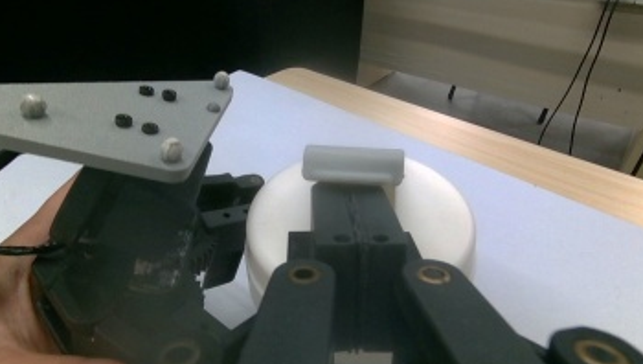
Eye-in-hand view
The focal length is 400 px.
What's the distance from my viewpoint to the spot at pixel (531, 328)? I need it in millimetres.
about 230 mm

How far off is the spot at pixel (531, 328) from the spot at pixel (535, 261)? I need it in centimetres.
about 5.4 cm

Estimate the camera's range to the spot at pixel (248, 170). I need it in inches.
about 14.2 in

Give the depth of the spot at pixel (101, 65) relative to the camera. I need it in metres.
about 0.704 m

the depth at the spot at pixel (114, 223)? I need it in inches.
about 4.5 in

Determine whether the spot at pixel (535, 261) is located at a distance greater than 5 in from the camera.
yes

